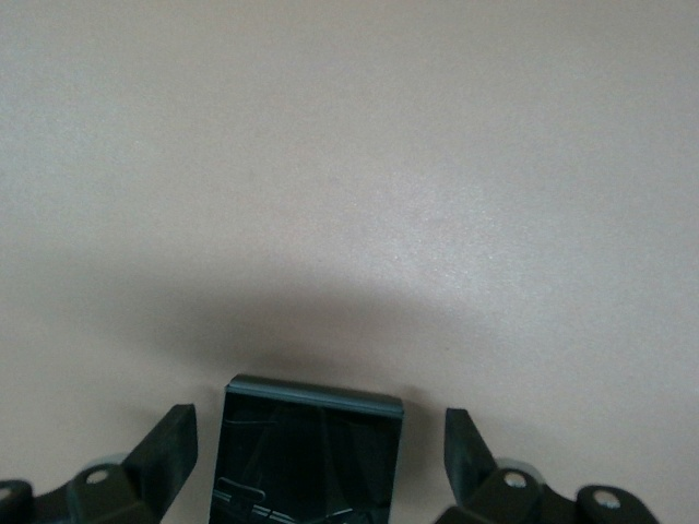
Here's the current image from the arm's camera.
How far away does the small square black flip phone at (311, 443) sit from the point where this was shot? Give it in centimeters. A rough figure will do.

Relative to the camera, the small square black flip phone at (311, 443) sits at a depth of 17 cm.

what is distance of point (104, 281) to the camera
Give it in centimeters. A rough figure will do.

Measured from the camera, point (104, 281) is 19 cm away.

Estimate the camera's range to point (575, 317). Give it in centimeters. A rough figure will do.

Point (575, 317) appears at a camera distance of 18 cm.

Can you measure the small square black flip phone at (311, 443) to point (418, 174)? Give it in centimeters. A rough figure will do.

The Euclidean distance from the small square black flip phone at (311, 443) to point (418, 174) measures 12 cm.

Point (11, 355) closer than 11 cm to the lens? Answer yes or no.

No

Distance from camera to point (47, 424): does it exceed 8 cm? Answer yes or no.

Yes

